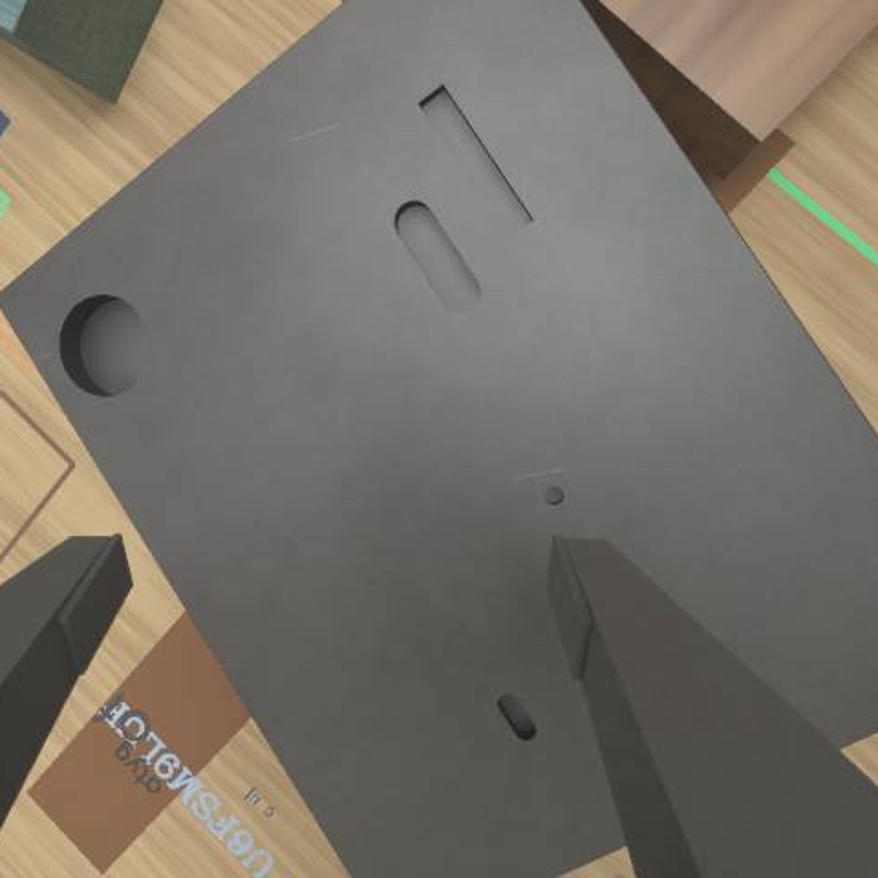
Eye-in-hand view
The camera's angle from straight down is 8 deg.
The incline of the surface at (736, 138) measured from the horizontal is 90 deg.
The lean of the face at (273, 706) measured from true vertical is 90 deg.
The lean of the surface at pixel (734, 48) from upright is 90 deg.
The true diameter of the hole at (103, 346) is 1 inch.
